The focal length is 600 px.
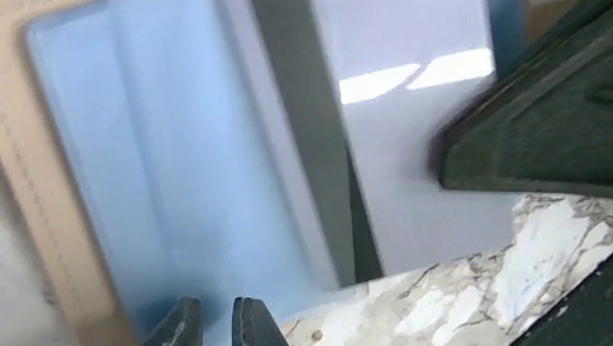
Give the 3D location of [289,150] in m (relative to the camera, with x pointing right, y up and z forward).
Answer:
(-0.004, 0.005, 0.151)

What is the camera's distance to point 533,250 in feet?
0.79

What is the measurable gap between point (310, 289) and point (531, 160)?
6.6cm

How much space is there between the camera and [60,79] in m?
0.12

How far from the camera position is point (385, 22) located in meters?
0.14

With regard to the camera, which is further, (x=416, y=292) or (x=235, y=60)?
(x=416, y=292)

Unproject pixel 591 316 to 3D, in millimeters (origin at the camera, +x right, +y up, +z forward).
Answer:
(130, -66, 282)

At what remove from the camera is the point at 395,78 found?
0.15m

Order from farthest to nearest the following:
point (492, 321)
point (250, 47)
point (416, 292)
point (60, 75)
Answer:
point (492, 321), point (416, 292), point (250, 47), point (60, 75)

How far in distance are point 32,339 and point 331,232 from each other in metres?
0.08

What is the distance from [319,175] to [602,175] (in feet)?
0.22

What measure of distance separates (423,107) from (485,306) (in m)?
0.11

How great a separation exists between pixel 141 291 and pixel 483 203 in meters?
0.09

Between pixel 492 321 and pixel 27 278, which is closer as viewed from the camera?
pixel 27 278

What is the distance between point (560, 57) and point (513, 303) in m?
0.13

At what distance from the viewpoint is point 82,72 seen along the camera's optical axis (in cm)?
12.3

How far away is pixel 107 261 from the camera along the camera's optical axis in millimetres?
135

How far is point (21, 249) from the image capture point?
0.417 ft

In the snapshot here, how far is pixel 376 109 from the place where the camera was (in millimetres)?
149

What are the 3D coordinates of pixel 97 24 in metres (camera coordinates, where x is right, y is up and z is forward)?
(-0.043, 0.030, 0.123)

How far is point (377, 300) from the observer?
0.20 metres

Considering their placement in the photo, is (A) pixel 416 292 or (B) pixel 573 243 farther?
(B) pixel 573 243

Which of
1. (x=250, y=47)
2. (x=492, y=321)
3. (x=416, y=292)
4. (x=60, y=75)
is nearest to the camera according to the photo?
(x=60, y=75)
